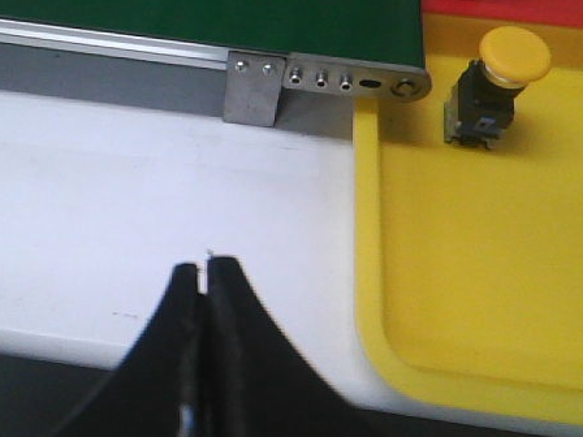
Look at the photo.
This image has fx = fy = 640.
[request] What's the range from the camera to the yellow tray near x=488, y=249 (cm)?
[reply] 36.6 centimeters
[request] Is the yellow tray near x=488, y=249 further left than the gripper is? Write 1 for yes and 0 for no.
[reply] 0
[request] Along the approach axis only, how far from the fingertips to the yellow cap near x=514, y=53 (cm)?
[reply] 24.5 centimeters
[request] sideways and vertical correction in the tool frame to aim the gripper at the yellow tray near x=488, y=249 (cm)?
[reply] right by 15.9 centimeters, then down by 11.8 centimeters
